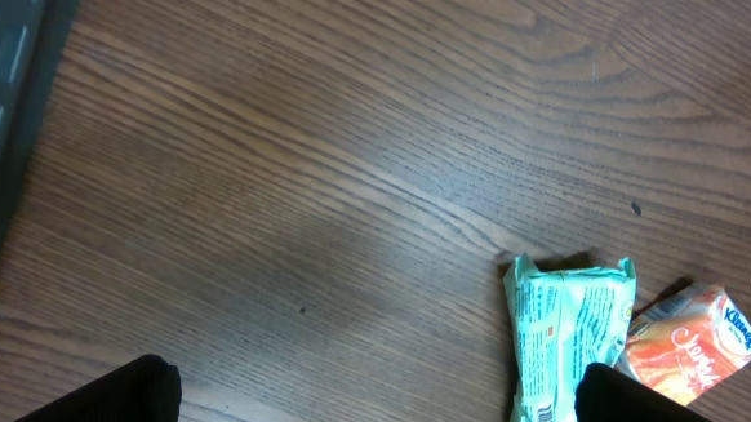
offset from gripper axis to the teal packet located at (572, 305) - 11.4 centimeters to the right, 6.9 centimeters down
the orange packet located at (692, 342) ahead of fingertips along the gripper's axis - 12.4 centimeters
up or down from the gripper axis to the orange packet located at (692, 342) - down
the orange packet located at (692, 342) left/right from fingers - 19.1 centimeters to the right
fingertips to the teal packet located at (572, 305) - 18.3 centimeters
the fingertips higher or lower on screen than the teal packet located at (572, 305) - lower
